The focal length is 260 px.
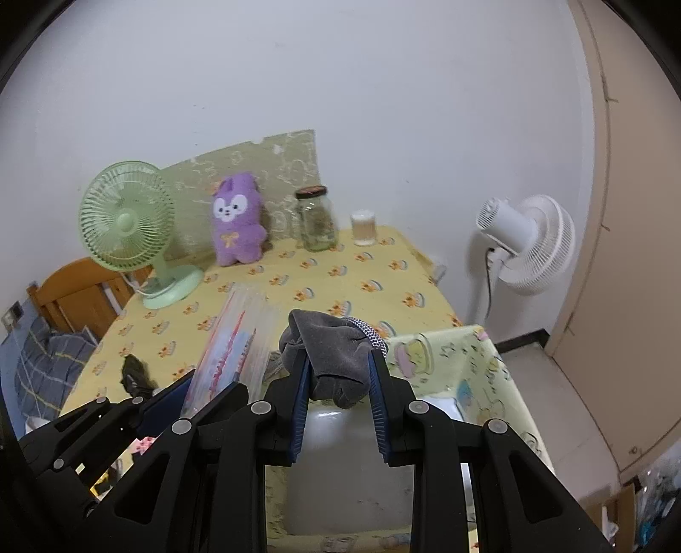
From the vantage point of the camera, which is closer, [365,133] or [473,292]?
[365,133]

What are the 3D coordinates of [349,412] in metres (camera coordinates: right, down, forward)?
(0.011, 0.119, 0.238)

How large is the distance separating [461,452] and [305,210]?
54.7 centimetres

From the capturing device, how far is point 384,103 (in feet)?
1.703

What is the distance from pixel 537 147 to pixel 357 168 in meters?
0.621

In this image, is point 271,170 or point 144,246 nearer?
point 144,246

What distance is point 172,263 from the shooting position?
658 millimetres

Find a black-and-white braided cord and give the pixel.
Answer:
(368,332)

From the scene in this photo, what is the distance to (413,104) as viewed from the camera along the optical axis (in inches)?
20.53

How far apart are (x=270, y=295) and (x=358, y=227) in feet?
0.826

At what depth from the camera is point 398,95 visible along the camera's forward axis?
19.97 inches

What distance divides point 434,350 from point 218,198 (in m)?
0.581

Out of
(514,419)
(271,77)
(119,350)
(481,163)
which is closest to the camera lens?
(514,419)

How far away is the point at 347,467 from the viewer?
0.196m

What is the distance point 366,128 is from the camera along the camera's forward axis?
1.820 ft

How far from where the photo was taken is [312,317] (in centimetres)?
13.1

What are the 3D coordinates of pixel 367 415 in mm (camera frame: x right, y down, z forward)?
(28, 120, 234)

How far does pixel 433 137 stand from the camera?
57.2cm
